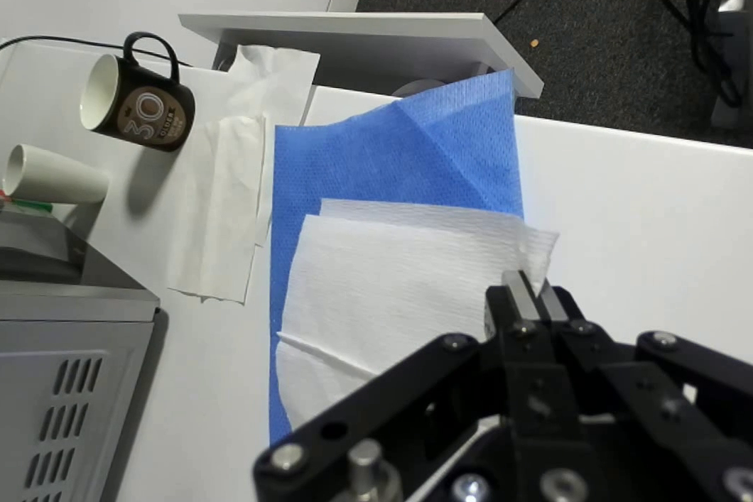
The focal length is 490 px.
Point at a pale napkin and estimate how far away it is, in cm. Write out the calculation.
Location: (220, 158)
Edge pixels: (206, 296), (223, 118)
Size in the image = √((223 - 206)² + (296 - 118)²) = 179 px
True size ≈ 19.0 cm
Depth = focal length · true size / size in the image = 490 · 19.0 / 179 = 52.0 cm
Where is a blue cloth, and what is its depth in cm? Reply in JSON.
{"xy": [423, 151], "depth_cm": 36.1}
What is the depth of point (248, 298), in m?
0.482
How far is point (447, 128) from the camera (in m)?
0.361
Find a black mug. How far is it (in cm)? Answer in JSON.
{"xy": [135, 101], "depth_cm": 52.6}
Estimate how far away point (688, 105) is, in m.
1.109
